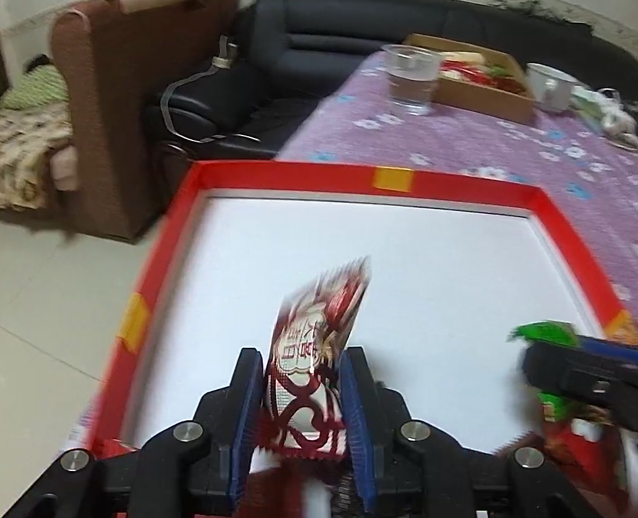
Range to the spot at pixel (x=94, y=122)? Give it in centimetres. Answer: 99.5
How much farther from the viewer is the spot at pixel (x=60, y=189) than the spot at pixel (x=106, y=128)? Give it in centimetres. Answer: 18.9
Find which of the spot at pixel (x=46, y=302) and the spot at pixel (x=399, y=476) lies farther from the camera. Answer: spot at pixel (x=46, y=302)
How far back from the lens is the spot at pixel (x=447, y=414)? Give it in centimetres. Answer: 15.2
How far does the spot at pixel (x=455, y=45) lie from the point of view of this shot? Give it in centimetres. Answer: 63.0
